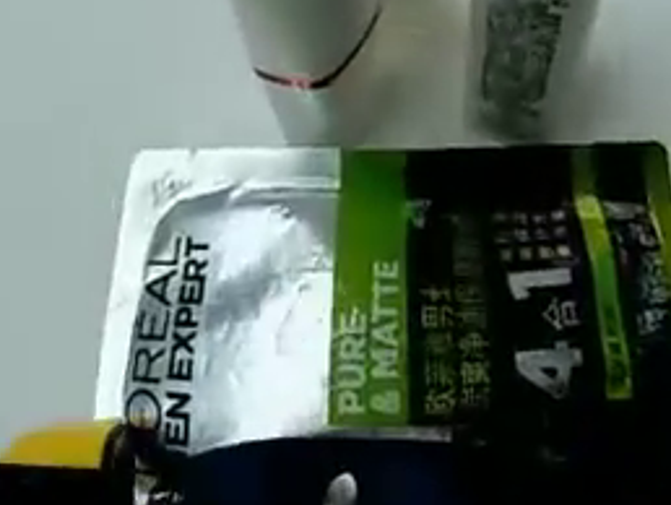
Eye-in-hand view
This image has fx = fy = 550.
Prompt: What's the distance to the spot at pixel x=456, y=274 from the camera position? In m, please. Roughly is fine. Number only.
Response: 0.13

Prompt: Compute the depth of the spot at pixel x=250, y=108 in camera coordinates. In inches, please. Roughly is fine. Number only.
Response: 7

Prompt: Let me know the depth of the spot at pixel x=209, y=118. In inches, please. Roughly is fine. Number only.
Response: 7

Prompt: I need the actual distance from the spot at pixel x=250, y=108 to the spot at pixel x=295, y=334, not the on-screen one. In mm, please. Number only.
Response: 76

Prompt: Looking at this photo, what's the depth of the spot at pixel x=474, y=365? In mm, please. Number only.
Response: 125

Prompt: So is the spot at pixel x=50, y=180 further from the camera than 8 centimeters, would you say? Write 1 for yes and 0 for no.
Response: 1

